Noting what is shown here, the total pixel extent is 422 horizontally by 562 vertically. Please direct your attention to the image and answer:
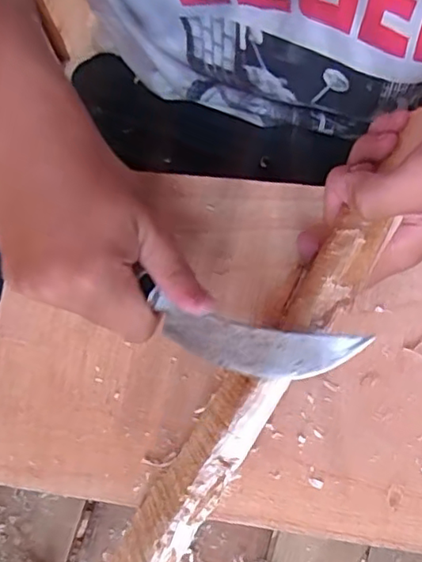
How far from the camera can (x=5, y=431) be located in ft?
1.18

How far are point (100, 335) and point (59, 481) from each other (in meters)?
0.09

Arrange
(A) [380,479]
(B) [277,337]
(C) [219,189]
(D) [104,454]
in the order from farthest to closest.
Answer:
(C) [219,189]
(D) [104,454]
(A) [380,479]
(B) [277,337]

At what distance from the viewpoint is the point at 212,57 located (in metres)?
0.41

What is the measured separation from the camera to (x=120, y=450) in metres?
0.34

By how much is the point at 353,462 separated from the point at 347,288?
101mm

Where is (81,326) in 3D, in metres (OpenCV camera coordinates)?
(-0.078, 0.029, 0.372)

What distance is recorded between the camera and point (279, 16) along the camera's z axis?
369 mm

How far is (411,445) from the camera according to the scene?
0.31 metres

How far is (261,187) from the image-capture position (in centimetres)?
37.1

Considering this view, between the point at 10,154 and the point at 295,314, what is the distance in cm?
16.6

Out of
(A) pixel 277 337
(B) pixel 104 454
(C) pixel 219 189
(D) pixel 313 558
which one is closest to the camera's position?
(A) pixel 277 337

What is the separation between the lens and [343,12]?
0.35m

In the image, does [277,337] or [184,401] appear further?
[184,401]

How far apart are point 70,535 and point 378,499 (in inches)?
13.68

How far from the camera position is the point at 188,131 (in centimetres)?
54.6

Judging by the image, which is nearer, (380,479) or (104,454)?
(380,479)

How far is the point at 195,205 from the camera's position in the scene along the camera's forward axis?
0.38 metres

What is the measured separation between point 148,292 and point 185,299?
0.94 inches

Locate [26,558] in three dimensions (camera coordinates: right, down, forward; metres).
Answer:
(-0.171, 0.257, 0.536)

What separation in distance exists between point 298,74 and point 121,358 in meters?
0.20

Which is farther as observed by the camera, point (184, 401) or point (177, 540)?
point (184, 401)

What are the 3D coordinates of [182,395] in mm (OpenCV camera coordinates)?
(-17, 68, 345)
